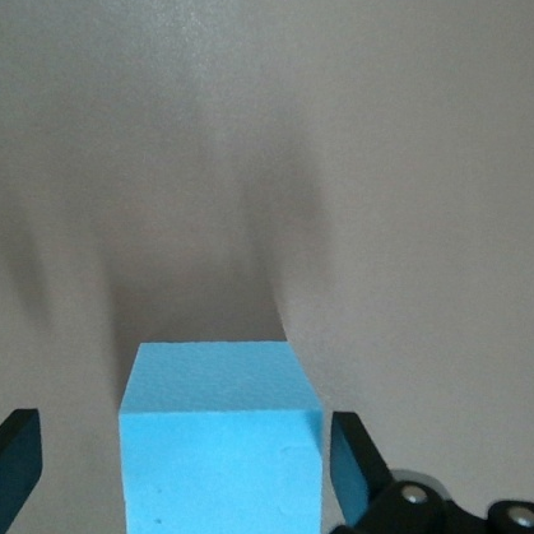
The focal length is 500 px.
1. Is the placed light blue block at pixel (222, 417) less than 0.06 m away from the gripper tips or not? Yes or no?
yes
